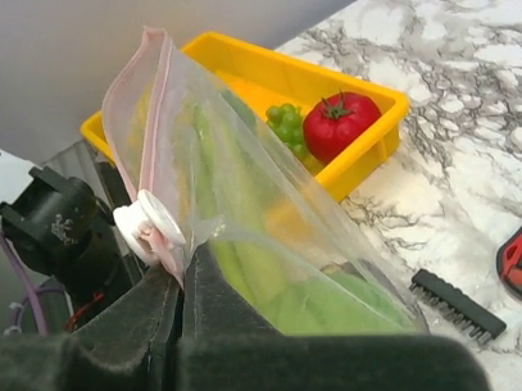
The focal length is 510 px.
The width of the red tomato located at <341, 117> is 75 mm.
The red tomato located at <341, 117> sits 509 mm from the camera.
